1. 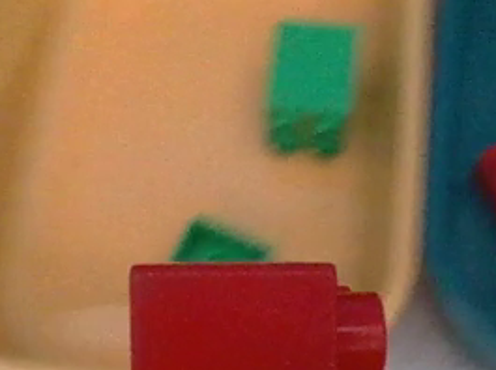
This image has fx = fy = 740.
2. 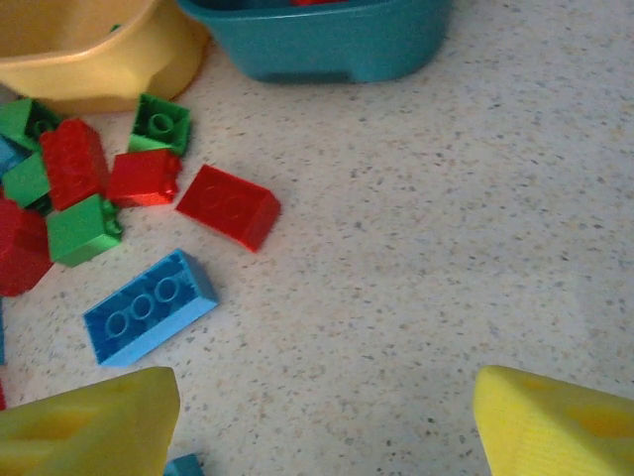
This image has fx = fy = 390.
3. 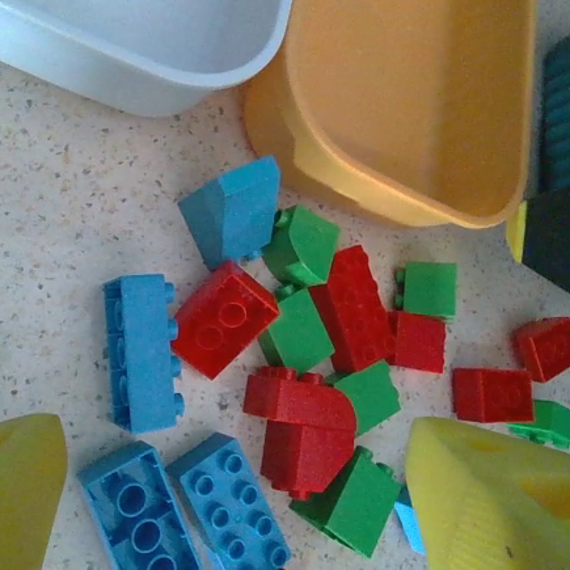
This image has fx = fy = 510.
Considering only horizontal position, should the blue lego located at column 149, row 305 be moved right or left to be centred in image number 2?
Right
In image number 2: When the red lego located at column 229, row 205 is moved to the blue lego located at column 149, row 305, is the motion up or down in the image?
Down
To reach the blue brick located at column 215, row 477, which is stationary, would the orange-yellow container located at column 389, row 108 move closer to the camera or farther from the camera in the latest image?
Closer
